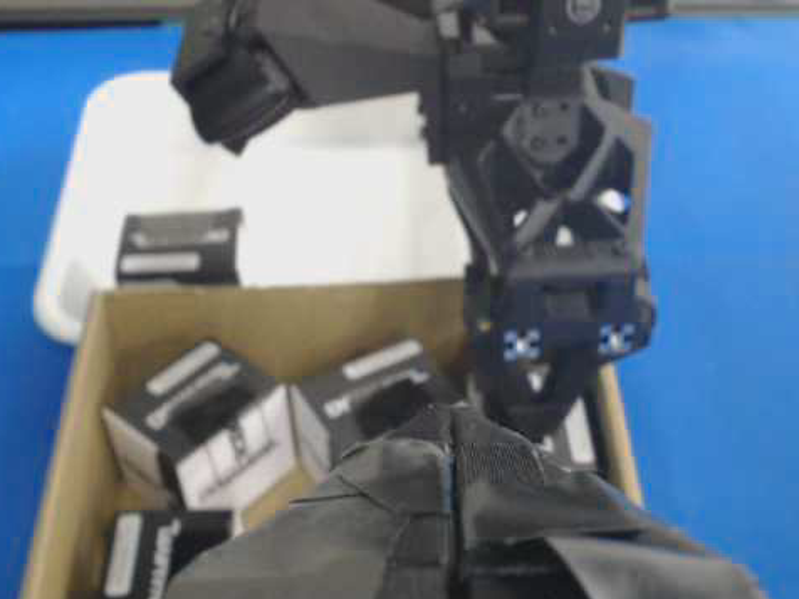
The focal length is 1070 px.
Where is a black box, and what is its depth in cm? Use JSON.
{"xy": [346, 406], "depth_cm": 45.3}
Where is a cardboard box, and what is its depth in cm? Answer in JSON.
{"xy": [297, 331], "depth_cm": 49.2}
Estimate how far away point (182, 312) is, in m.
0.476
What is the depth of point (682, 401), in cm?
52.8
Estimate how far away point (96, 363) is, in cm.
45.4
